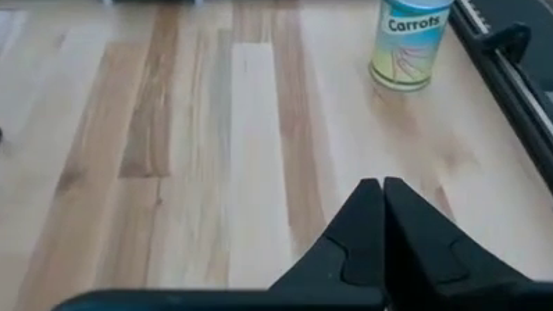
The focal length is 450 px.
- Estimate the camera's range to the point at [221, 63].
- 18.9 in
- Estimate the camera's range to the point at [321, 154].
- 15.5 in
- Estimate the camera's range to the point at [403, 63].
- 17.0 in
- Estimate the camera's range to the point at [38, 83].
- 17.9 in
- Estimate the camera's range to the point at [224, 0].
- 22.2 in
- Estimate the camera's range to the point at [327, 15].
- 21.6 in
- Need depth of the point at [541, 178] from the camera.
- 14.9 in
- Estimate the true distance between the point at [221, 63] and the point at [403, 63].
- 7.4 in
